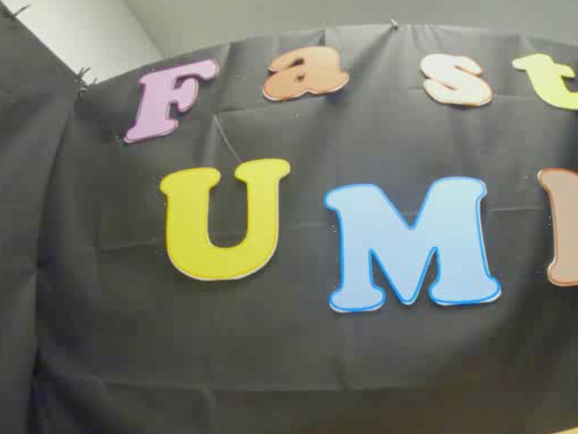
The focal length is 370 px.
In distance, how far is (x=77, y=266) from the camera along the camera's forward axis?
26.60 inches

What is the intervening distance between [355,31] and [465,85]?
297mm

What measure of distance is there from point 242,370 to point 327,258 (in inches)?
10.34

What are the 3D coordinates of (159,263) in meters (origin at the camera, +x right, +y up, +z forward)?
(-0.245, -0.087, 0.645)

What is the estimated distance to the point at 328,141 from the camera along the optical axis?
0.673 meters

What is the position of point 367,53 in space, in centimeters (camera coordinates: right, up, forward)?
(15.5, 42.8, 72.7)

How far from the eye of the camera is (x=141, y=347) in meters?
0.597

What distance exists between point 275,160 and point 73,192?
473mm

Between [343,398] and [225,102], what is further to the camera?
[225,102]

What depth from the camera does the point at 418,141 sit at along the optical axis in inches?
25.65

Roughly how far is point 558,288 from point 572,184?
0.246 m

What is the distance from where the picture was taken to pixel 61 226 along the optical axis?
0.715 meters

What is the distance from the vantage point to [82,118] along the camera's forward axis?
80.6 centimetres

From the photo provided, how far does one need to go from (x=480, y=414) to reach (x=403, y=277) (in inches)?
12.40

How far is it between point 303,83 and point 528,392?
0.815 m

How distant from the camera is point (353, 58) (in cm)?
72.7

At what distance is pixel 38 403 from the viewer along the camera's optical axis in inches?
23.19

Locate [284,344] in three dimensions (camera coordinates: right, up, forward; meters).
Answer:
(-0.011, -0.238, 0.564)

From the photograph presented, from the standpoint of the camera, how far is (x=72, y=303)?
0.648 m

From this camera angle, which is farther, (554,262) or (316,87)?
(316,87)
